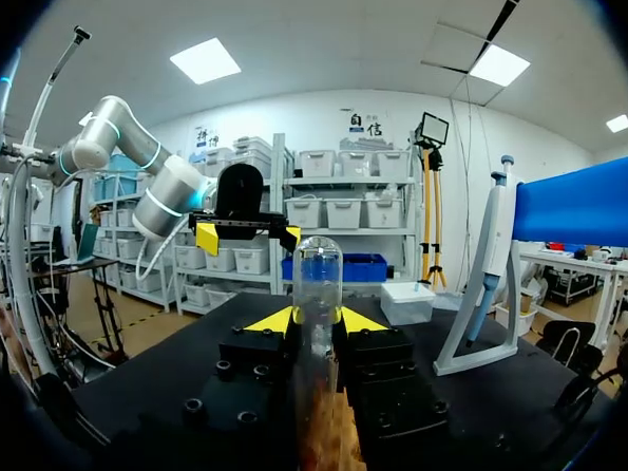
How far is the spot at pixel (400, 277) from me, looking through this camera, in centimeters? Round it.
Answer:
The camera is 177 centimeters from the spot at pixel (400, 277).
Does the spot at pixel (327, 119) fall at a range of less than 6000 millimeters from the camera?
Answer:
Yes
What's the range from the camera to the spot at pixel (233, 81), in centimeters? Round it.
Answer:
Close to 200 centimeters.
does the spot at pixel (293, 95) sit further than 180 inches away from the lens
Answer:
No
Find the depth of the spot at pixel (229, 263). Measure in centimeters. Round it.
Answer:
199 centimeters from the camera.
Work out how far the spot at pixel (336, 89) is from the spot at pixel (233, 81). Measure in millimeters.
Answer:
roughly 1224 millimeters
